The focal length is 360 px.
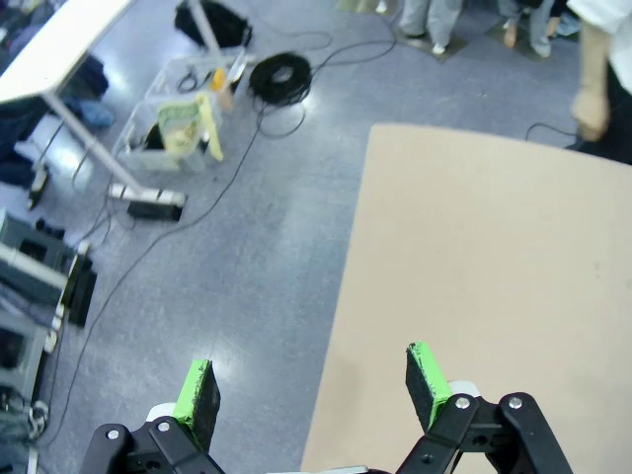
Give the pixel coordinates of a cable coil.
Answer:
(278, 74)

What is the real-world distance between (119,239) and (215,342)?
0.727m

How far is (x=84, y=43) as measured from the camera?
2.680 ft

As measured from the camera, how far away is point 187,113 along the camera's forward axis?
1525mm

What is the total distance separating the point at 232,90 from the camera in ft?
5.761

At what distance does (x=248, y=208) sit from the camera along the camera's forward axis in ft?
4.823

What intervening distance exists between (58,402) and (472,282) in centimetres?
183.9

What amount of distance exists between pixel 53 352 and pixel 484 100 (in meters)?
2.451

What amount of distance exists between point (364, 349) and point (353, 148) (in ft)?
4.116

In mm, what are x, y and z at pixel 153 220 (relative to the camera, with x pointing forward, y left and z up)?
(1539, 749, 96)

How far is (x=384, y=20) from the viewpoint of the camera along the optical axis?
1.824 meters

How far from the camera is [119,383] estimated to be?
4.184ft

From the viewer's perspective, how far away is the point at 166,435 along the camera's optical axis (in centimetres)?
8.3

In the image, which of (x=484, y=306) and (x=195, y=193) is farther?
(x=195, y=193)

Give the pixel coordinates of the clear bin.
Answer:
[140,159]

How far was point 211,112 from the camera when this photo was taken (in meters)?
1.568

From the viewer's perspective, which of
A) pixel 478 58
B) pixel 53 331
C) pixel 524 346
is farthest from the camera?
pixel 478 58

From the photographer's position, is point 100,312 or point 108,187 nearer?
point 100,312

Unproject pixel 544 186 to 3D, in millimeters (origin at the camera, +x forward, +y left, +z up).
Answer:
(389, -293, 71)
